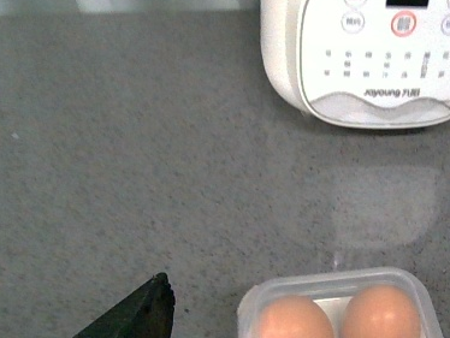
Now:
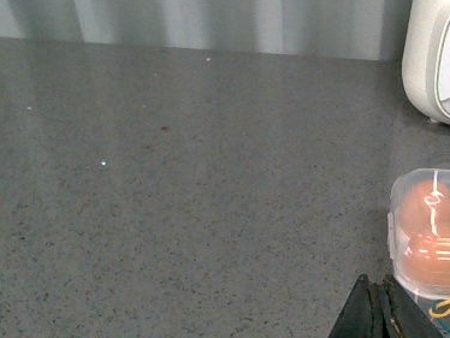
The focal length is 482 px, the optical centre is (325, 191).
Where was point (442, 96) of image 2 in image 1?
[310, 97]
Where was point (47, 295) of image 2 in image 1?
out of view
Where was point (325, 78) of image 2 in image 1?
[170, 51]
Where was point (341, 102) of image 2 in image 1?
[189, 94]
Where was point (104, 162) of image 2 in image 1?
out of view
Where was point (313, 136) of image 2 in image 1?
[151, 164]
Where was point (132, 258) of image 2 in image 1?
out of view
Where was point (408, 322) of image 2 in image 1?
on the gripper
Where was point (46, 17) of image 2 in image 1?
out of view
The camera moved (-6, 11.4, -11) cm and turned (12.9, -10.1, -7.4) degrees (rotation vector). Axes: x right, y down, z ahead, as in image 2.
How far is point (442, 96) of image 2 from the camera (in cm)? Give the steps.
Same point in image 1: (310, 97)
Lens distortion: small
Corrected for the turn = (310, 97) rotated by (-12.9, 10.1, 7.4) degrees = (400, 211)
Disparity in y = 211 - 96 = 115 px
Pixels from centre = 211 - 191 = 20 px
Depth = (focal length · move down - pixels from centre · move ahead) / disparity = (482 · 11.4 - 20 · (-11)) / 115 = (5494.8 - (-220)) / 115 = 5714.8 / 115 = 49.7 cm
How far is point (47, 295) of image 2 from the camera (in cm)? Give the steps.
Same point in image 1: out of view, so can't triangulate
Depth ≈ 30.7 cm
